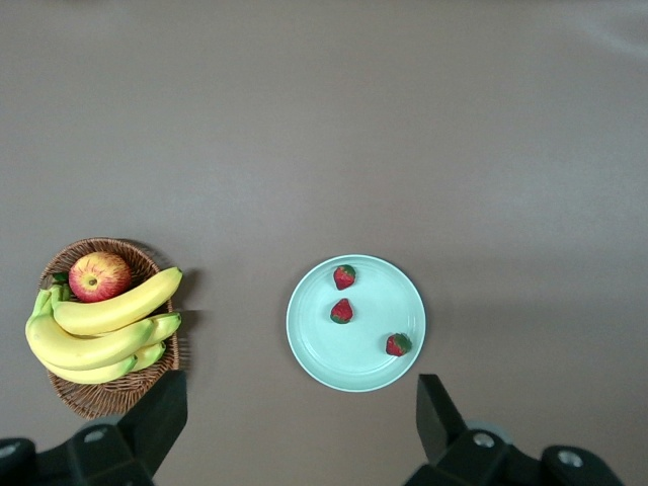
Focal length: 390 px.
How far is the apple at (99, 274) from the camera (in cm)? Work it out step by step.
True span ≈ 6.5 cm
Opposite edges: (92, 253), (107, 299)
Span in pixels = √((107 - 92)² + (299 - 253)²) = 48 px
Distance from the camera = focal length × true span / span in pixels = 390 × 6.5 / 48 = 52.8 cm
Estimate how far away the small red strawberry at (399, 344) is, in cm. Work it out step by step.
True span ≈ 3.6 cm
Opposite edges: (386, 344), (411, 344)
Span in pixels = 411 - 386 = 25 px
Distance from the camera = focal length × true span / span in pixels = 390 × 3.6 / 25 = 56.2 cm
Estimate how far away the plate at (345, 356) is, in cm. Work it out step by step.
True span ≈ 19.8 cm
Opposite edges: (287, 323), (424, 323)
Span in pixels = 424 - 287 = 137 px
Distance from the camera = focal length × true span / span in pixels = 390 × 19.8 / 137 = 56.4 cm
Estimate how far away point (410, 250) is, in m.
0.576
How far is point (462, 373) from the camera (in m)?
0.579
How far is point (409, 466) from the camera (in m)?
0.590
